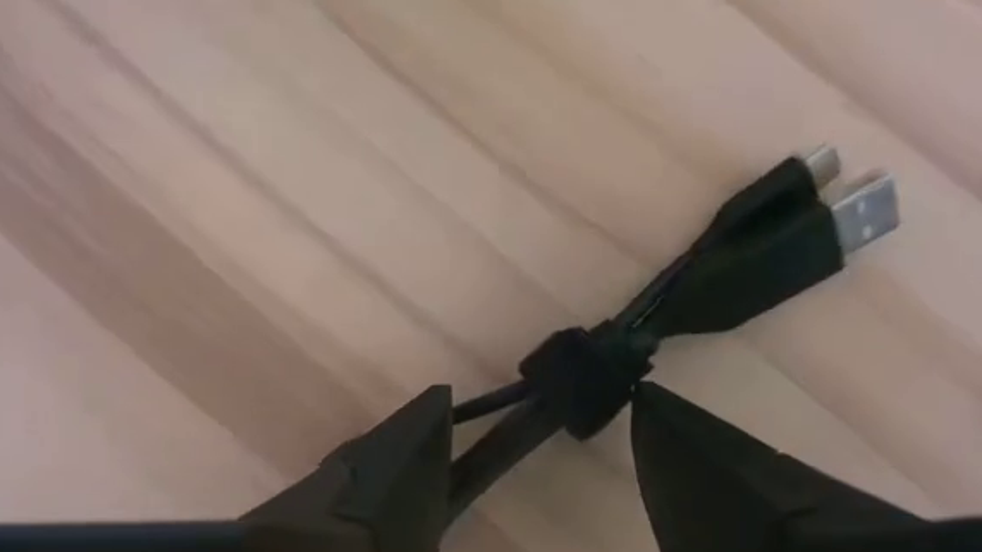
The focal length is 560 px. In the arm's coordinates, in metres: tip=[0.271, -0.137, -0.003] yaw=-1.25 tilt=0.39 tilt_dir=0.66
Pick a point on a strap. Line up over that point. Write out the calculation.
Strap: pixel (576, 380)
Where the gripper would land: (548, 404)
Offset right in the image ≈ 0.006 m
Offset up in the image ≈ 0.004 m
Image right, in the arm's axes = (cos(yaw), sin(yaw)) = (cos(-1.25), sin(-1.25)) = (0.315, -0.949)
Image up, in the arm's axes = (-sin(yaw), cos(yaw)) = (0.949, 0.315)
Move = offset right * image right + offset up * image up = 0.006 * (0.315, -0.949) + 0.004 * (0.949, 0.315) = (0.006, -0.004) m
New position = tip + move = (0.271, -0.137) + (0.006, -0.004) = (0.277, -0.141) m
Length of the move = sqrt(0.006^2 + (-0.004)^2) = 0.007 m
Lined up before moving (within 0.02 m)? 0.007 < 0.02, so yes
